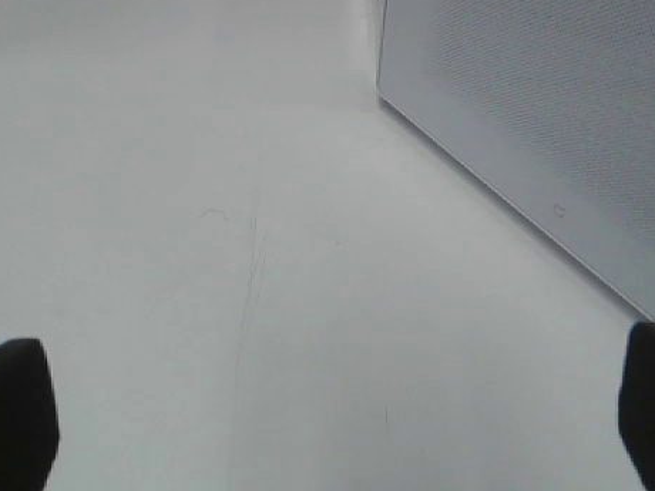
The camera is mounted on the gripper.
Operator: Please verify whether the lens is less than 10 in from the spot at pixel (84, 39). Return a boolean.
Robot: false
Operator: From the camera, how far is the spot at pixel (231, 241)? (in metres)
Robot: 0.452 m
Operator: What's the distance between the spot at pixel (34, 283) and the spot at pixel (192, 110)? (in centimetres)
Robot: 17.7 cm
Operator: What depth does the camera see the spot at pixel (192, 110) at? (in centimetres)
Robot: 53.2 cm
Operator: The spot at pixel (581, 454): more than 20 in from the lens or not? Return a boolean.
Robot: false
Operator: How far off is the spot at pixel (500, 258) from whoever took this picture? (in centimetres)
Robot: 44.2 cm
